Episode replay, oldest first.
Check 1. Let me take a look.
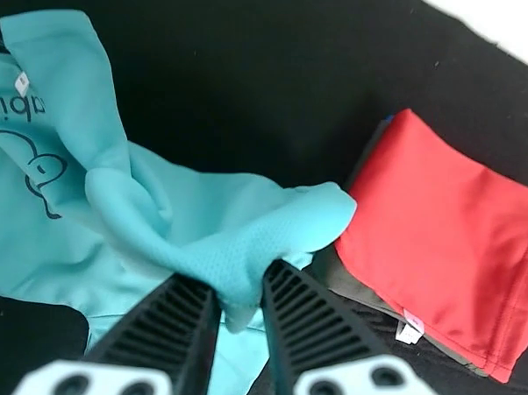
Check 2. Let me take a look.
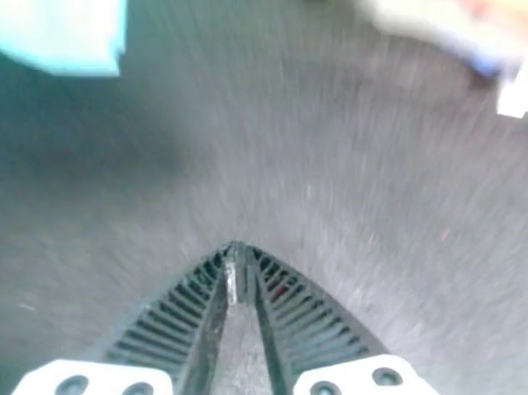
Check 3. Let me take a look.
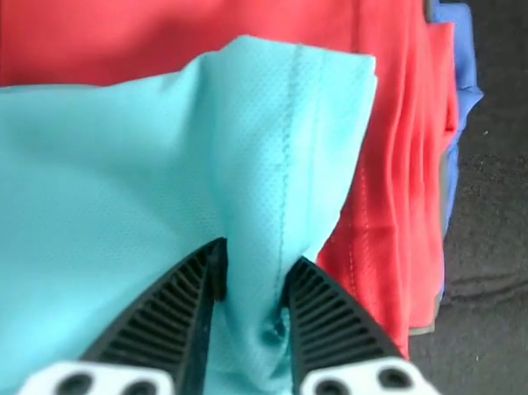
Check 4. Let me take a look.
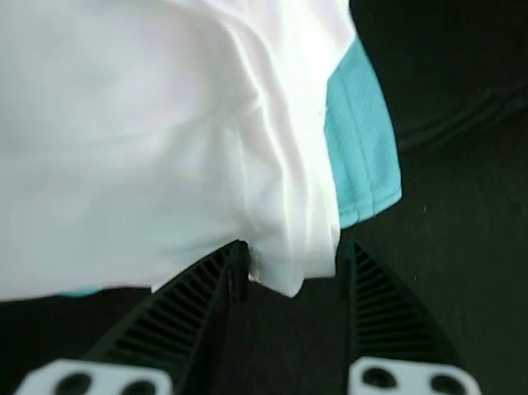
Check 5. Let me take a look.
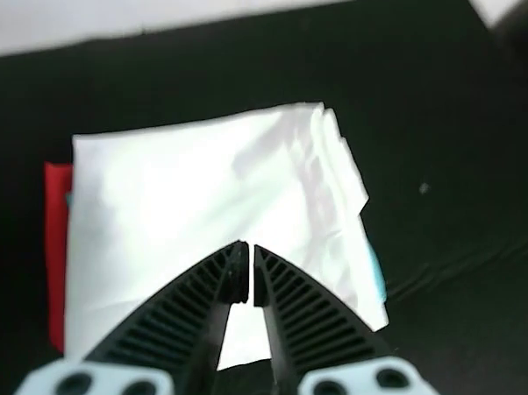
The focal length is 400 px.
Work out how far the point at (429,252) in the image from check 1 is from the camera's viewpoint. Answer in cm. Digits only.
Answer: 29.1
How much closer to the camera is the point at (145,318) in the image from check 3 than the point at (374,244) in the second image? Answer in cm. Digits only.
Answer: 10.0
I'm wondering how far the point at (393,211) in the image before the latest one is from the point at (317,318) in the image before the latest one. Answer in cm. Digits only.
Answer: 7.5
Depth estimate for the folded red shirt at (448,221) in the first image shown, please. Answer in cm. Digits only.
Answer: 29.9
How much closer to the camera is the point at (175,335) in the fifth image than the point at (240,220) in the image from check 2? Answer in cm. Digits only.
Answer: 9.1
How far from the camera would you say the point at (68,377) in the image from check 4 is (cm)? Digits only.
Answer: 7.4
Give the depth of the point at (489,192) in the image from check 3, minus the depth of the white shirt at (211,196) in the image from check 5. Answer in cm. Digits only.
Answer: -9.8
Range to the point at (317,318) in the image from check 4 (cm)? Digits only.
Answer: 23.4
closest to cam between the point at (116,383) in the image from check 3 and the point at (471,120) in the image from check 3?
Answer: point at (116,383) in the image from check 3
